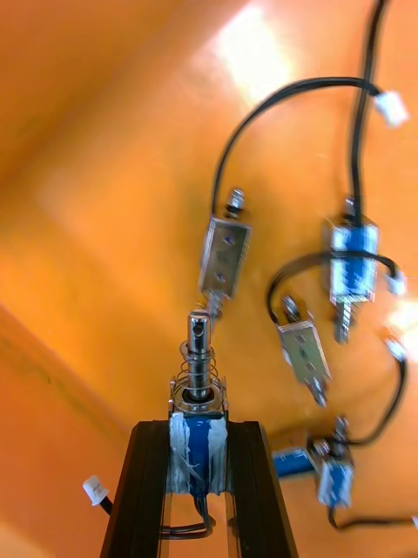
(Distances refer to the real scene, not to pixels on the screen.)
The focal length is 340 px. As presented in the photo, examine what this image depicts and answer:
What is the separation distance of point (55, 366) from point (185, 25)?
0.496 feet

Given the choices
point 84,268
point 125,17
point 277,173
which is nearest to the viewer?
point 125,17

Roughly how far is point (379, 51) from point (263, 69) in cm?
3.7

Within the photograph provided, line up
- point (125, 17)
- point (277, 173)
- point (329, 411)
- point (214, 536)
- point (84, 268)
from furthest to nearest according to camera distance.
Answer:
1. point (214, 536)
2. point (329, 411)
3. point (84, 268)
4. point (277, 173)
5. point (125, 17)

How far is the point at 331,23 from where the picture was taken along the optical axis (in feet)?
0.35

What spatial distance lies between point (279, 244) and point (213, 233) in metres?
0.03

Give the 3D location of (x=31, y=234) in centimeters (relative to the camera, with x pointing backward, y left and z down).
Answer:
(-14.2, 7.1, -1.5)

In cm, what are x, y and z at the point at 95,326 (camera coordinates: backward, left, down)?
(-15.8, 4.9, 2.6)

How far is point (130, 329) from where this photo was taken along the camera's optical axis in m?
0.16

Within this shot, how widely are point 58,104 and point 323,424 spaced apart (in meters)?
0.18

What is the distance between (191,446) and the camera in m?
0.09

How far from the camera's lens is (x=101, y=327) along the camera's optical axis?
158 mm

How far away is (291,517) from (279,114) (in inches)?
8.58

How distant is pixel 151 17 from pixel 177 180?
2.03 inches

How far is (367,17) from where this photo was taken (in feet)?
0.35

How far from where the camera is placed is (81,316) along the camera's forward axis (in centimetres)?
15.6

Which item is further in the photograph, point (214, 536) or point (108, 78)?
point (214, 536)

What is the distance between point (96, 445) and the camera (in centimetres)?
15.9

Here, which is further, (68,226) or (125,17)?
(68,226)

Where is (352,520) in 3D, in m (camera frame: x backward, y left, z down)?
(-0.197, -0.088, 0.146)

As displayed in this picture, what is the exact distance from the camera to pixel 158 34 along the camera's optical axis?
11.1 centimetres

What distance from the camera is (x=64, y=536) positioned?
0.416ft

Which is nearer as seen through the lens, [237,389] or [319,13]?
[319,13]
